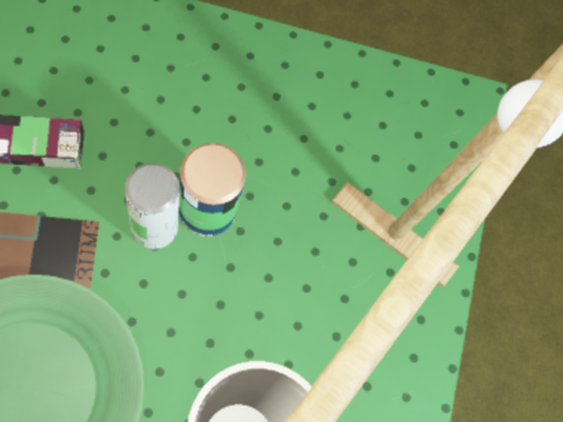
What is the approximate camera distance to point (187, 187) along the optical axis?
0.748 m

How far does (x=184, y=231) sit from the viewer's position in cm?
85.8

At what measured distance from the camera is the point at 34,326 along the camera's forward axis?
79.4 cm

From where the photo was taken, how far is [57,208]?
2.769 ft

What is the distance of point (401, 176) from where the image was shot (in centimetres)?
91.9
